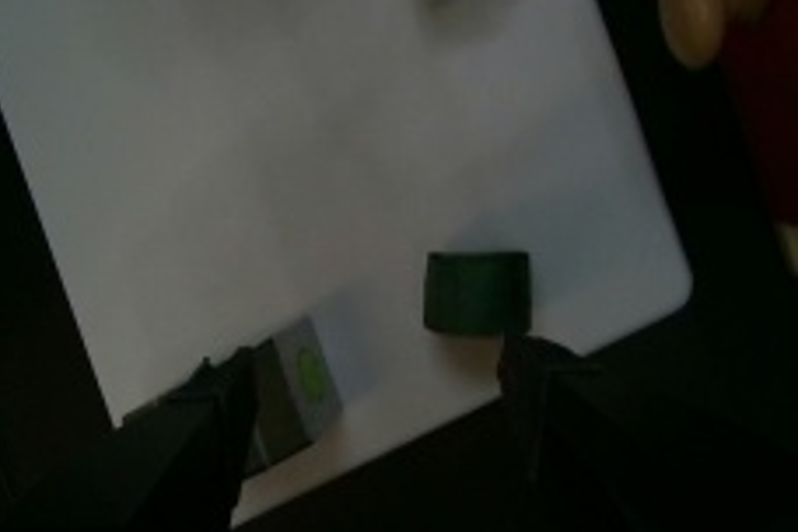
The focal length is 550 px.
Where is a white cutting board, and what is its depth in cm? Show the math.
Location: (232, 106)
Edges: (35, 201), (592, 2)
Span in pixels = √((592 - 35)² + (201 - 2)²) = 591 px
Actual span ≈ 27.1 cm
Distance from the camera = focal length · actual span / span in pixels = 550 · 27.1 / 591 = 25.2 cm
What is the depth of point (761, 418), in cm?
19.6
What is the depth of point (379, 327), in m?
0.237
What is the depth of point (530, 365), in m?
0.126
